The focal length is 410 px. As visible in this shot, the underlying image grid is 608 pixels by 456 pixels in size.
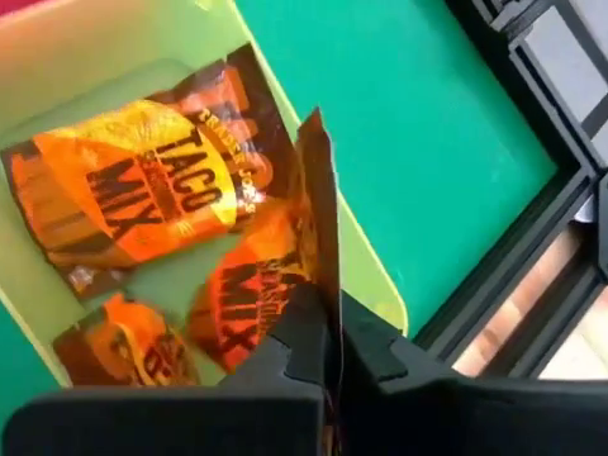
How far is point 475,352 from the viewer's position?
0.912 feet

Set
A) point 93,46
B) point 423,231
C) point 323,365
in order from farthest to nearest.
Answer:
1. point 423,231
2. point 93,46
3. point 323,365

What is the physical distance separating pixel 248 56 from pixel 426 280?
18.4 centimetres

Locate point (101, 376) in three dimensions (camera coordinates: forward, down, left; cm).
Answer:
(15.2, 5.7, 7.7)

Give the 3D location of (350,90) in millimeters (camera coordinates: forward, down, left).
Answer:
(265, -87, -29)

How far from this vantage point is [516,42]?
288 mm

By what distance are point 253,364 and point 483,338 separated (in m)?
0.26

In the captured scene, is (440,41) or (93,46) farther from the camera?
(440,41)

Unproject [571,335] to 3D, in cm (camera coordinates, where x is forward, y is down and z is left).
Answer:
(31.3, 7.9, -19.7)

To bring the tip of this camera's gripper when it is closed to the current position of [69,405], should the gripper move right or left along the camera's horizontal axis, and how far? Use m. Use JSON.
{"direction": "left", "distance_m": 0.024}

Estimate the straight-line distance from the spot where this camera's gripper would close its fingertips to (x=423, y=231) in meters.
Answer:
0.19

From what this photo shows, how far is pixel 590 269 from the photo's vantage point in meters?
0.32

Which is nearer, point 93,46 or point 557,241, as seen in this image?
point 93,46

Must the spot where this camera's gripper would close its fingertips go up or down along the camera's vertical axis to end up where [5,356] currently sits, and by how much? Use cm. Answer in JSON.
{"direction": "down", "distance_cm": 4.3}

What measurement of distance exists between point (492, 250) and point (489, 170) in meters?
0.06

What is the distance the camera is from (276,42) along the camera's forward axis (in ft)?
0.82

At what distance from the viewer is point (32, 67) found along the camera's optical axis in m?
0.16

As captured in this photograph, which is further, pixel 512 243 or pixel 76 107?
pixel 512 243

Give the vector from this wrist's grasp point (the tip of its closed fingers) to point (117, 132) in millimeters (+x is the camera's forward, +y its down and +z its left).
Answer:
(61, -60, 84)

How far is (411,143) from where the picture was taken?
280mm

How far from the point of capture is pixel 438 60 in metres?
0.29

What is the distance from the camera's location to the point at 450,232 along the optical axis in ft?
0.94

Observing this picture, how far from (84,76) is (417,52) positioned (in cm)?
21.1

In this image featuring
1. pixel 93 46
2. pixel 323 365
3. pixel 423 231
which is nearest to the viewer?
pixel 323 365

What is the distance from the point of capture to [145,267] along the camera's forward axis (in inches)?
7.71

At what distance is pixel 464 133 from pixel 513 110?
1.97 inches

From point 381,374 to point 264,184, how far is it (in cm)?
13.7
